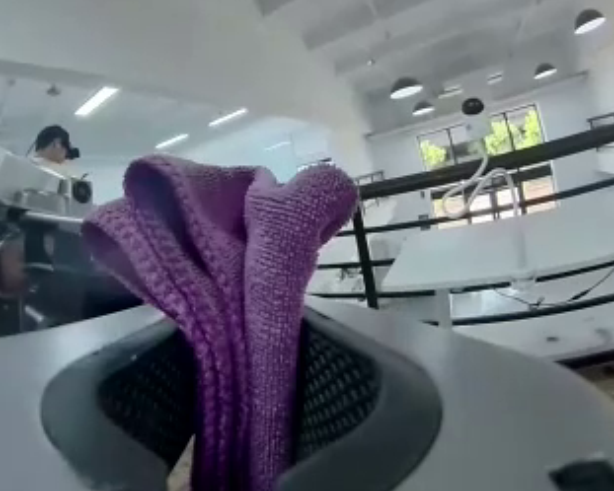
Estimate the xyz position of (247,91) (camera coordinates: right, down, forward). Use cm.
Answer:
(-74.4, -200.0, 348.7)

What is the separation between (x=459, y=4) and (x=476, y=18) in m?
0.702

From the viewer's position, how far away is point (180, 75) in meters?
2.477

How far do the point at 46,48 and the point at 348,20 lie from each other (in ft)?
15.909

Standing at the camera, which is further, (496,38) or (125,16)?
(496,38)

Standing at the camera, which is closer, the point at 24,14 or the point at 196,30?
the point at 24,14

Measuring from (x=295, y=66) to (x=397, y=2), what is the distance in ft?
7.006

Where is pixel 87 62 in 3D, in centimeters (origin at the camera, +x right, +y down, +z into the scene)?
(-168.6, -133.4, 159.4)

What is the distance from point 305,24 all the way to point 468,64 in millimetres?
4341

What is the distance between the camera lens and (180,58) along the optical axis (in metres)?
2.430

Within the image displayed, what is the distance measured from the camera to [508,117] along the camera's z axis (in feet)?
23.701

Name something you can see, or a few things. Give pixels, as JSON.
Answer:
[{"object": "cloth", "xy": [237, 243]}]

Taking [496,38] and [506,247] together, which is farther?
[496,38]

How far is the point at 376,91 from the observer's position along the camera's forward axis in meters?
7.350

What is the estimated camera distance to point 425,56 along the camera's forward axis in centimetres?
566.9

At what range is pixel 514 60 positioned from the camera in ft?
18.619

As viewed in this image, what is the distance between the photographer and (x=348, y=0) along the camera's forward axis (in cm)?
376.2

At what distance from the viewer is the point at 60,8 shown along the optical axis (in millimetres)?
1258
